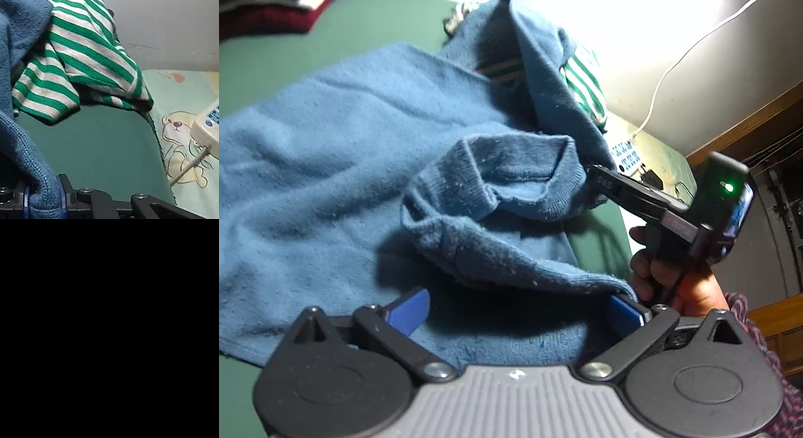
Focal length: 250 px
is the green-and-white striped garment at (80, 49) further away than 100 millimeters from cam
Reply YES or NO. YES.
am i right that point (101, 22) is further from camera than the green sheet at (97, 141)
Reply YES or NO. YES.
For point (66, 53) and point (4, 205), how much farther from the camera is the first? 192 millimeters.
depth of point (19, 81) 262 millimeters.
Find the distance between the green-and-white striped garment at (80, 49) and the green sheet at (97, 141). 103 millimeters.
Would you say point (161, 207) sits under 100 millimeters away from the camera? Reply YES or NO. YES.
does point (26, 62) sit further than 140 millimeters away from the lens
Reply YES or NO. YES.
